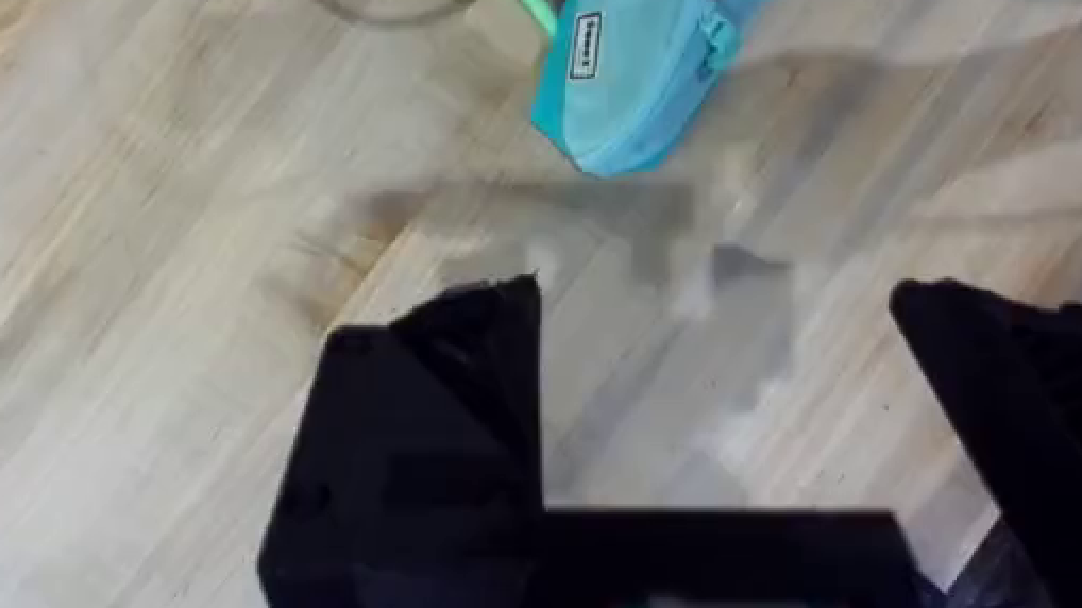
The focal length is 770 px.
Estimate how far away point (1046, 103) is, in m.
0.44
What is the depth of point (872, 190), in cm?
43.4
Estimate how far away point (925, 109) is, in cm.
43.6
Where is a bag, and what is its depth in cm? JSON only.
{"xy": [649, 30], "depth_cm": 34.9}
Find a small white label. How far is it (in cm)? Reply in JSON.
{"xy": [587, 26], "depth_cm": 38.3}
